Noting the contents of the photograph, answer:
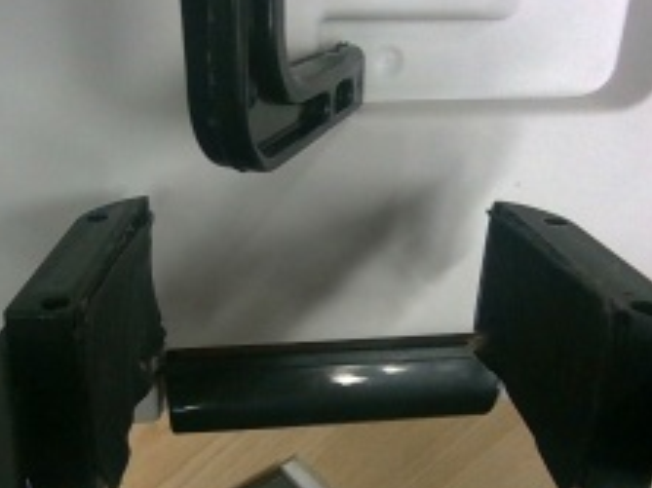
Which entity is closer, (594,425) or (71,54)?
(594,425)

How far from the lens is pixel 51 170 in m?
0.105

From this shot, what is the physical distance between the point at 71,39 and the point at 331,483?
130mm

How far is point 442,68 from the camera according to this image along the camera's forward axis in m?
0.112

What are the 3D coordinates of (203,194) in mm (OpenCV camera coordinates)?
(-22, -9, 111)

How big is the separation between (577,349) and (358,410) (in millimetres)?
59

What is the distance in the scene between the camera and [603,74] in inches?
4.66

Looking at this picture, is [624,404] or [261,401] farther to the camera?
[261,401]

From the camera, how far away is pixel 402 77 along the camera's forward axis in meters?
0.111

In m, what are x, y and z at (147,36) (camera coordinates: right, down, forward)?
(-0.029, -0.034, 0.100)

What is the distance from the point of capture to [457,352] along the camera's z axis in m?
0.130

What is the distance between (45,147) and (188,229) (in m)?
0.028

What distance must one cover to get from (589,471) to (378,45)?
7.1 cm

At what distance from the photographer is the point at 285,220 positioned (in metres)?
0.115

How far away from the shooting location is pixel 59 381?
2.63 inches

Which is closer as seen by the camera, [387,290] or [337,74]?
[337,74]

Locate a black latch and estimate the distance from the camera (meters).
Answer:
(328, 387), 0.126 meters

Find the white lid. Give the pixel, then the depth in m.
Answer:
(4,65), 0.096 m

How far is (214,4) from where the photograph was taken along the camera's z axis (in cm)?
5.9
